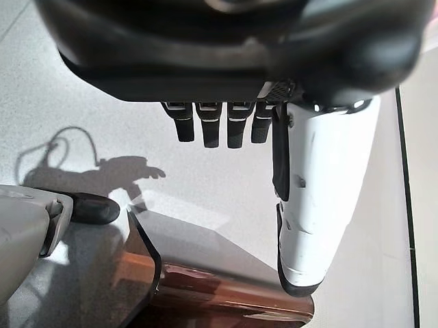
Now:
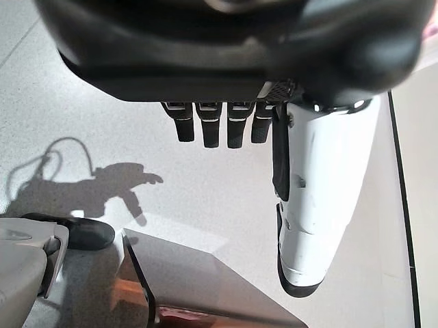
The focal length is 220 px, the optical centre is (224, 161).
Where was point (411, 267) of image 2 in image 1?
[411, 249]
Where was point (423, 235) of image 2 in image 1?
[424, 218]
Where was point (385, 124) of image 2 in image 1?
[390, 107]
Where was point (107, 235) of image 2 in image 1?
[113, 210]
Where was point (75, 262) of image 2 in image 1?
[82, 236]
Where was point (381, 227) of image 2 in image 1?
[382, 210]
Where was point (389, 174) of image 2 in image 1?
[392, 158]
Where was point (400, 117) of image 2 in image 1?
[406, 100]
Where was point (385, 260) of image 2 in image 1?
[385, 241]
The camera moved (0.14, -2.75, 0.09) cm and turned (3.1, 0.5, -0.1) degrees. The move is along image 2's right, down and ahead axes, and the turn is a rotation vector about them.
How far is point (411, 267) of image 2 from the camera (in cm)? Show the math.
Match in image 1: (411, 249)
Lens distortion: small
Corrected for the turn = (411, 249) rotated by (-3.1, -0.5, 0.1) degrees = (412, 263)
Parallax in y = 263 - 267 = -4 px, too small to triangulate
Depth ≈ 134.8 cm
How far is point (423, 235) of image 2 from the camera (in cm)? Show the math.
Match in image 1: (424, 218)
Lens distortion: small
Corrected for the turn = (424, 218) rotated by (-3.1, -0.5, 0.1) degrees = (423, 231)
Parallax in y = 231 - 235 = -4 px, too small to triangulate
Depth ≈ 133.7 cm
